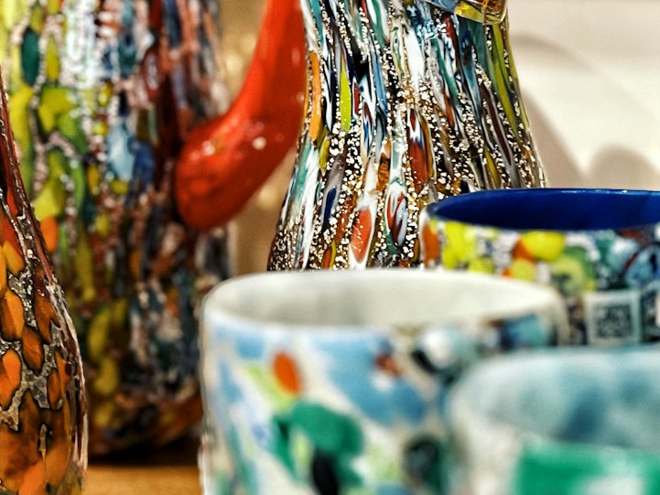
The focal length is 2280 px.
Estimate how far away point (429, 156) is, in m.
0.559
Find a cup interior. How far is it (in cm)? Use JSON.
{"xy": [374, 299], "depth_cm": 50.0}
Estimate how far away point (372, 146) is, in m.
0.567
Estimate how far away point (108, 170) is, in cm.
67.2
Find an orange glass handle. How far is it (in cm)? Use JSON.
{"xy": [281, 28], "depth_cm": 65.5}
